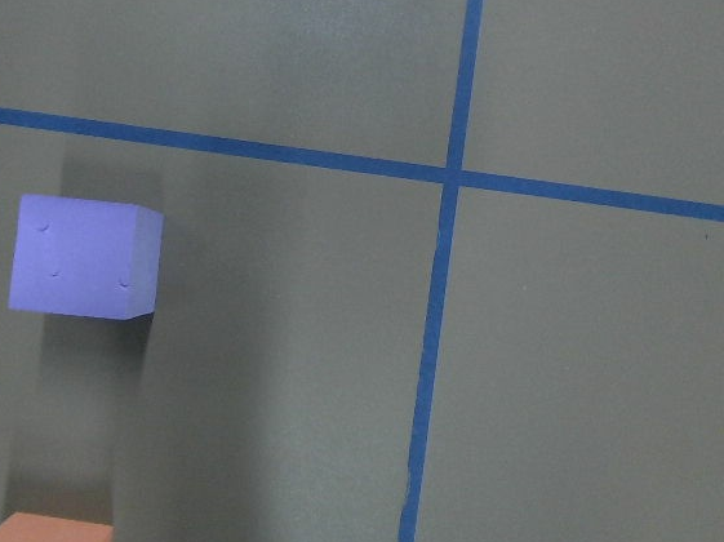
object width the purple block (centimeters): 8
